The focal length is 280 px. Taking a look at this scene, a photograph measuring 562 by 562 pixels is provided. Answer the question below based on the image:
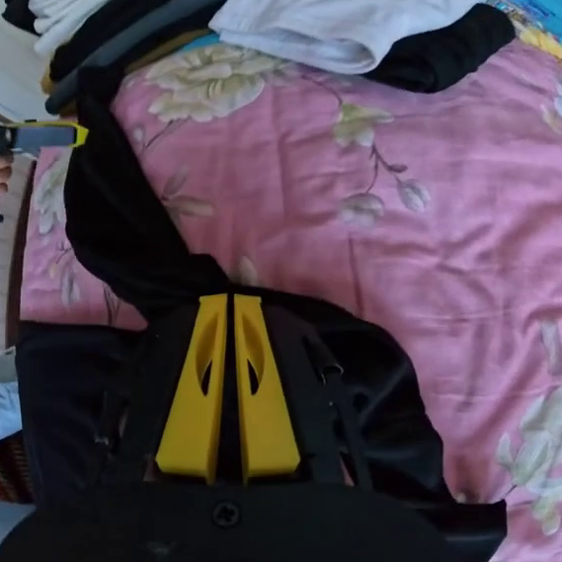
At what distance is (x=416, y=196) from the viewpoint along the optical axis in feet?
0.527

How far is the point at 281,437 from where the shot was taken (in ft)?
0.209

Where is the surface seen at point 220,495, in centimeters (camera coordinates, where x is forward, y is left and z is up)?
(4.4, 1.0, -4.2)

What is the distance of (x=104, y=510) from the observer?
1.39 inches

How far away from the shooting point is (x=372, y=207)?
0.162 metres

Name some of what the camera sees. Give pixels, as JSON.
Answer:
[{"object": "black long sleeve", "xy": [127, 238]}]

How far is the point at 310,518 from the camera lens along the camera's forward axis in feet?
0.138

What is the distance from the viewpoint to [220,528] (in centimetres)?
3.8

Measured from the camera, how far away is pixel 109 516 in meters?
0.035

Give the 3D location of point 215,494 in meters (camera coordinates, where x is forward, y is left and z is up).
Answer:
(0.044, 0.011, -0.042)

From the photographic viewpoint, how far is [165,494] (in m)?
0.042
